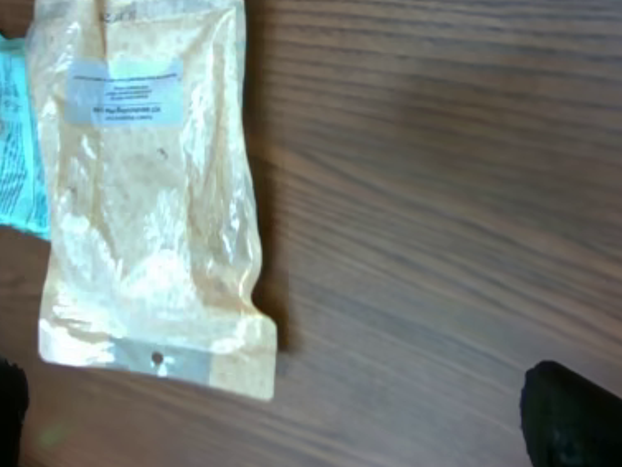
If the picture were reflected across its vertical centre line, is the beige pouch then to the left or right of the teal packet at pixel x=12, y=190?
Left.

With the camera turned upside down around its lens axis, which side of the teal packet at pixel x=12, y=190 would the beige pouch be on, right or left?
Left.

